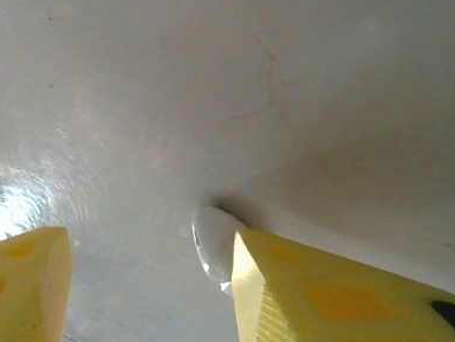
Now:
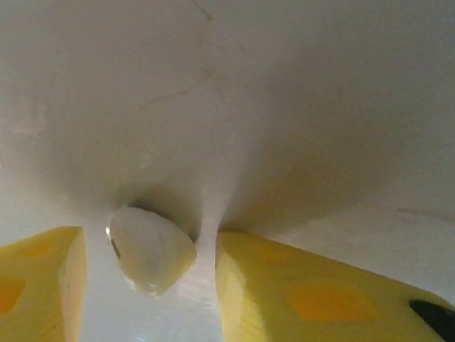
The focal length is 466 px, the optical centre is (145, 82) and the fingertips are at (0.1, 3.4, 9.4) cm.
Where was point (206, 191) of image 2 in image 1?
[274, 194]
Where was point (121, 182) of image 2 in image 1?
[207, 183]
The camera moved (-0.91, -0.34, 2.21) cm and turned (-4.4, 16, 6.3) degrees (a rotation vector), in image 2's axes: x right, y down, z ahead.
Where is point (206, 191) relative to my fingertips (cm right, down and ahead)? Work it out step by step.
Match in image 1: (274, 194)
Lens distortion: small
With the camera's turn undone = (274, 194) rotated by (4.4, -16, -6.3) degrees = (149, 146)
Disparity in x = 149 - 206 = -57 px
Pixels from centre = 149 - 145 = 4 px
Depth = (focal length · move right - pixels from centre · move ahead) / disparity = (466 · (-0.91) - 4 · 2.21) / (-57) = (-424.06 - 8.84) / (-57) = -432.9 / (-57) = 7.6 cm
Right of the camera = (x - centre x) · depth / focal length = (206 - 145) · 7.6 / 466 = 1.0 cm
Down from the camera = (y - centre y) · depth / focal length = (191 - 82) · 7.6 / 466 = 1.8 cm
Offset = (right, down, depth) - fingertips = (1.0, 1.8, 7.6) - (0.1, 3.4, 9.4) = (0.9, -1.6, -1.8) cm
Would closing now pinch that exact spot? no
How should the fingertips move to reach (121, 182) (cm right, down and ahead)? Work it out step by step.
Match in image 1: (207, 183)
Lens distortion: small
With the camera's turn undone = (207, 183) rotated by (4.4, -16, -6.3) degrees = (85, 146)
Disparity in x = 85 - 121 = -36 px
Pixels from centre = 85 - 145 = -60 px
Depth = (focal length · move right - pixels from centre · move ahead) / disparity = (466 · (-0.91) - (-60) · 2.21) / (-36) = (-424.06 - (-132.6)) / (-36) = -291.46 / (-36) = 8.1 cm
Right of the camera = (x - centre x) · depth / focal length = (121 - 145) · 8.1 / 466 = -0.4 cm
Down from the camera = (y - centre y) · depth / focal length = (182 - 82) · 8.1 / 466 = 1.7 cm
Offset = (right, down, depth) - fingertips = (-0.4, 1.7, 8.1) - (0.1, 3.4, 9.4) = (-0.5, -1.7, -1.3) cm
Would closing now pinch that exact spot? no
